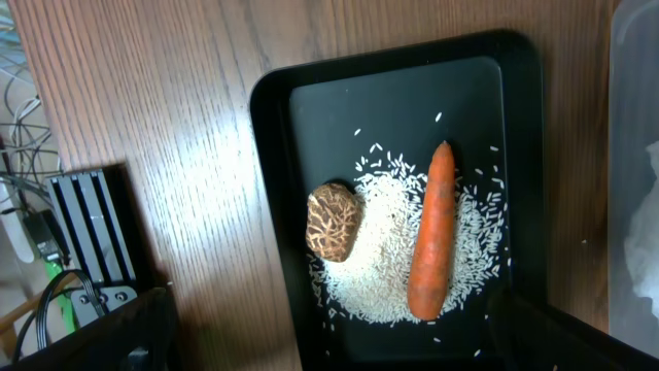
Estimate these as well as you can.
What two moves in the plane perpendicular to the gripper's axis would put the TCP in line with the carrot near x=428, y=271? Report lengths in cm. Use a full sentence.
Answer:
Aligning the claw with the carrot near x=428, y=271 in the gripper frame takes 7.3 centimetres to the right and 9.6 centimetres down.
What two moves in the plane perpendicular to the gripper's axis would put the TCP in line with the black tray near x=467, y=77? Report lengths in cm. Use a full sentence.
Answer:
The gripper is lined up with the black tray near x=467, y=77 once it moves 9.8 centimetres to the right and 3.7 centimetres up.
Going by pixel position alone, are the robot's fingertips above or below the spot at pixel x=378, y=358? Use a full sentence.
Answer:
The robot's fingertips appear above the spot at pixel x=378, y=358 in the 2D image.
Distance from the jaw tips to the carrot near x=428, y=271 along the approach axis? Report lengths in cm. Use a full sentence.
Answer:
Only counting the approach direction, the carrot near x=428, y=271 is forward of the fingertip plane by 12.8 centimetres.
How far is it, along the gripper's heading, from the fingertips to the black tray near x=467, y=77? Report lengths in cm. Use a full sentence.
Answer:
The forward distance from the fingertips along the approach axis to the black tray near x=467, y=77 is 17.8 centimetres.
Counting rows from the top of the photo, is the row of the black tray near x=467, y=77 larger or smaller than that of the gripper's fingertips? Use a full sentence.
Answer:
The row number is smaller for the black tray near x=467, y=77.
